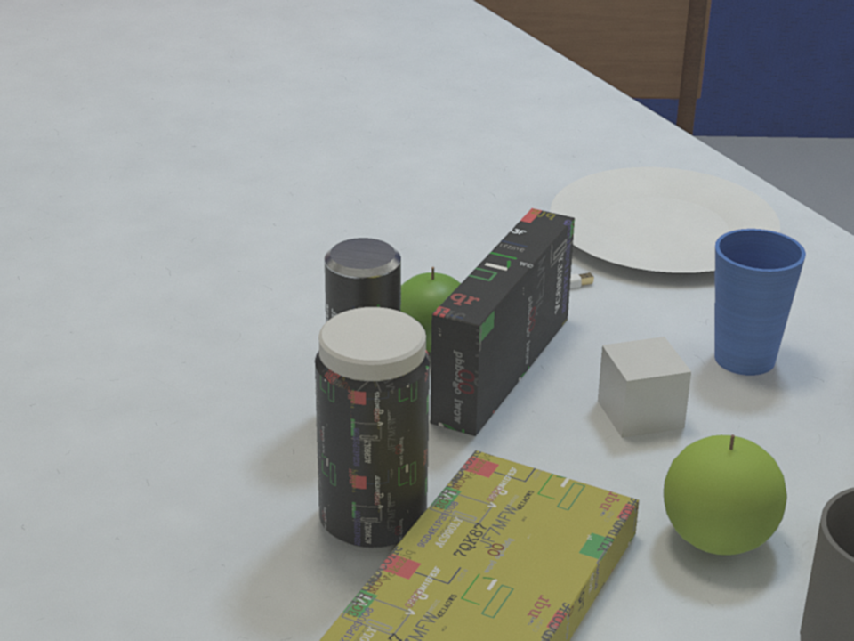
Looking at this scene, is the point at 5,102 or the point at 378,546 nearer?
the point at 378,546

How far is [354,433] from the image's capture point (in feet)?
3.15

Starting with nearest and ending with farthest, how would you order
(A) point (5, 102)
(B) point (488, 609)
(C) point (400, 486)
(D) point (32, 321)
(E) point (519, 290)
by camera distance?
(B) point (488, 609)
(C) point (400, 486)
(E) point (519, 290)
(D) point (32, 321)
(A) point (5, 102)

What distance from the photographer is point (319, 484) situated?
3.309 ft

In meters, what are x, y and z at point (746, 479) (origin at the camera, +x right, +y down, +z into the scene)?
(0.199, 0.099, 0.971)

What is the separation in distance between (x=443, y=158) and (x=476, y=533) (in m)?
0.61

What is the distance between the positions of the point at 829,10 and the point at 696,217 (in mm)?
2409

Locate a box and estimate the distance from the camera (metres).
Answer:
(500, 320), 1.108 metres

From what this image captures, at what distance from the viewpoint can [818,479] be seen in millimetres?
1082

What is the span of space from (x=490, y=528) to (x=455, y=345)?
15.5 centimetres

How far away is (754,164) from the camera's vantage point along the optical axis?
144.28 inches

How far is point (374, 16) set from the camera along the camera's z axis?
6.079 ft

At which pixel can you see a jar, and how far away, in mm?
[372,425], 955 mm

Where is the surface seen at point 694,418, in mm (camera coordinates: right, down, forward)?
(196, 72, 1143)

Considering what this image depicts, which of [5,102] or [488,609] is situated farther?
[5,102]

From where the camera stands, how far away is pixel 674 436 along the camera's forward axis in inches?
44.23

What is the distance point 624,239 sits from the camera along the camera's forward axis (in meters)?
1.37

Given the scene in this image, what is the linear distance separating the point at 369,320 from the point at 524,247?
0.747 ft

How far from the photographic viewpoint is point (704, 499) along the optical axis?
0.97 metres
